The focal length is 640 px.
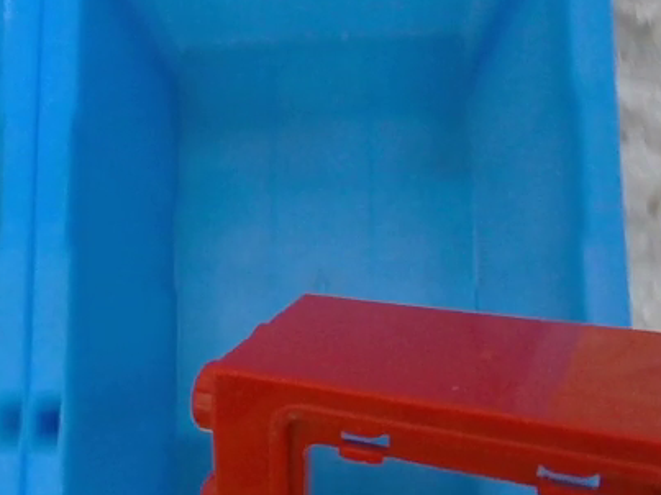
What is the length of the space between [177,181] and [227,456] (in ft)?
0.725

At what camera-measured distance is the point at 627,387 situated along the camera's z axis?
0.073m

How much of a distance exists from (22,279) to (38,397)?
3.2 centimetres

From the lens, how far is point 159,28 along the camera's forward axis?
255 millimetres

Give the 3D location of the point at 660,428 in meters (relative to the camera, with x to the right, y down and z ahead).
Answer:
(0.032, 0.018, 0.065)

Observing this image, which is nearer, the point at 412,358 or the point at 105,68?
the point at 412,358

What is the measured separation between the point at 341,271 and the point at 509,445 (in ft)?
0.686

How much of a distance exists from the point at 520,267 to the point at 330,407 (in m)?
0.158

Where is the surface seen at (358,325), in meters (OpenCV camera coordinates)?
(0.004, 0.011, 0.087)

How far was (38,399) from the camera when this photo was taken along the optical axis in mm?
157

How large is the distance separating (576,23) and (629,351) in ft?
0.378

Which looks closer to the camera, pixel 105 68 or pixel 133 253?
pixel 105 68

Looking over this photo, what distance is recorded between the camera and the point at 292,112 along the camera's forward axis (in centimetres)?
28.4

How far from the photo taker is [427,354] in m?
0.078

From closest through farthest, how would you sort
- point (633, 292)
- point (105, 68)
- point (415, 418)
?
1. point (415, 418)
2. point (105, 68)
3. point (633, 292)

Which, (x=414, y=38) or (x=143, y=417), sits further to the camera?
(x=414, y=38)

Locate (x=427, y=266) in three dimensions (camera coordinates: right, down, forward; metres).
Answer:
(0.039, 0.008, 0.272)

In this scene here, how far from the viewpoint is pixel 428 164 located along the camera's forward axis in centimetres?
27.8

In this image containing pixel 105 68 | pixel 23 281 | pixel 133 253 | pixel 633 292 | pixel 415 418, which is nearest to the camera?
pixel 415 418

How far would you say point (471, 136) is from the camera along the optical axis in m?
0.278

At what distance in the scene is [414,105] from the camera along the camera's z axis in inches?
11.16

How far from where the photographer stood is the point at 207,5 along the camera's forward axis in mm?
254

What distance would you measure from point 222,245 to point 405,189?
81 millimetres
